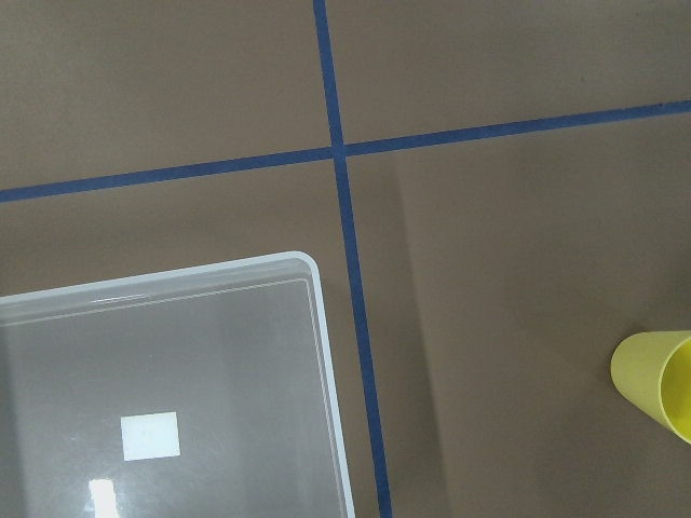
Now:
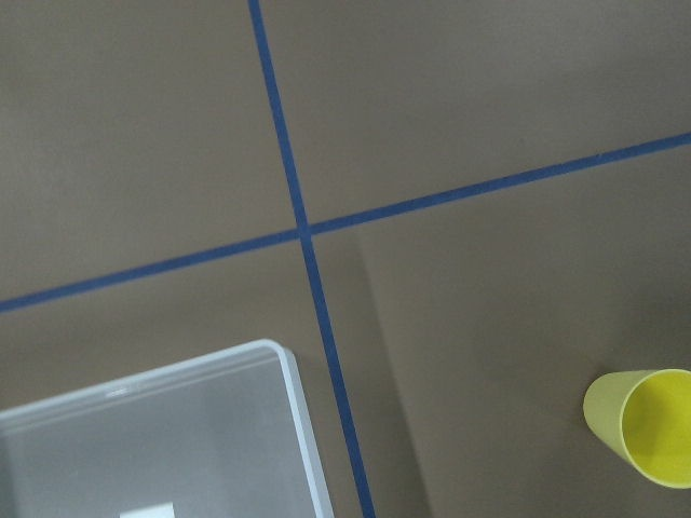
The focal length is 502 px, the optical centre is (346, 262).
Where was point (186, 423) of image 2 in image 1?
[197, 335]
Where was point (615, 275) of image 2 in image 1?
[661, 233]
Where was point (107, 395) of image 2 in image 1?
[115, 297]
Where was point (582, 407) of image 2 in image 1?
[609, 363]
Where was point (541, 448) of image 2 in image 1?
[560, 400]
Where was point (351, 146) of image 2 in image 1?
[400, 63]
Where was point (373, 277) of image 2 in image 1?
[407, 207]
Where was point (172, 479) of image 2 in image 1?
[178, 390]
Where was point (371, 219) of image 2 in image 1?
[413, 145]
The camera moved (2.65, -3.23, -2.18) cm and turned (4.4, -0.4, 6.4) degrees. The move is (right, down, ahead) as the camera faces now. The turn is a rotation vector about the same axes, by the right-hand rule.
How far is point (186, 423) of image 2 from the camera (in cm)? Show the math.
In image 1: (197, 335)
Lens distortion: small
Corrected for the turn = (197, 335) rotated by (-4.4, 0.4, -6.4) degrees = (210, 391)
Parallax in y = 391 - 423 = -32 px
Pixels from centre = 391 - 262 = 129 px
Depth = (focal length * move down - pixels from centre * move ahead) / parallax = (502 * (-3.23) - 129 * (-2.18)) / (-32) = (-1621.46 - (-281.22)) / (-32) = -1340.24 / (-32) = 41.9 cm
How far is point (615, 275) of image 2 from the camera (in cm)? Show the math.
In image 1: (661, 233)
Lens distortion: small
Corrected for the turn = (661, 233) rotated by (-4.4, 0.4, -6.4) degrees = (662, 236)
Parallax in x = 662 - 615 = 47 px
Pixels from centre = 662 - 346 = 316 px
Depth = (focal length * move right - pixels from centre * move ahead) / parallax = (502 * 2.65 - 316 * (-2.18)) / 47 = (1330.3 - (-688.88)) / 47 = 2019.18 / 47 = 43.0 cm
